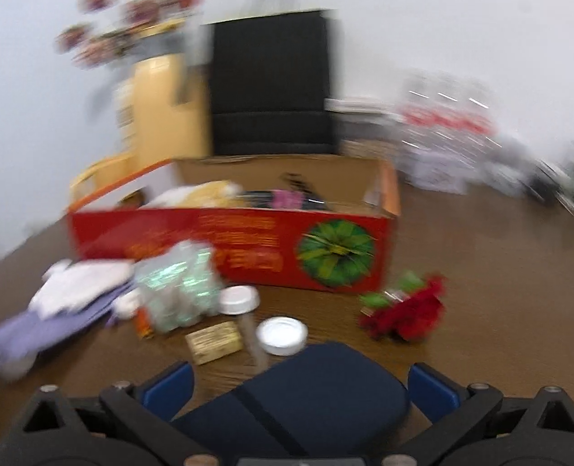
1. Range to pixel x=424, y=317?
The depth is 19.5 centimeters.
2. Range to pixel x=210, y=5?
The depth is 63.6 centimeters.
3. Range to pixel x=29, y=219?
The depth is 105.0 centimeters.
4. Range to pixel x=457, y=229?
The depth is 39.0 centimeters.
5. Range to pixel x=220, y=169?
The depth is 48.9 centimeters.
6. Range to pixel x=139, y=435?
The depth is 5.8 centimeters.
